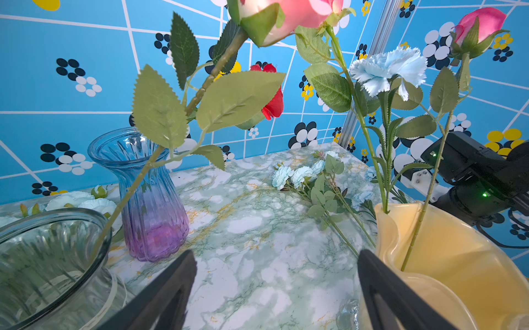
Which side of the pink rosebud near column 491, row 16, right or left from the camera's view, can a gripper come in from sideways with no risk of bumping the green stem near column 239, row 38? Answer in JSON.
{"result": "right"}
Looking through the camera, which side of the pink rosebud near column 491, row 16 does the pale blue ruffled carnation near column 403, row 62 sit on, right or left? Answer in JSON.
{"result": "left"}
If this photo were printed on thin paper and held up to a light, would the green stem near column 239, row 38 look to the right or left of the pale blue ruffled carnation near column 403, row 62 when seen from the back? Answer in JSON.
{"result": "right"}
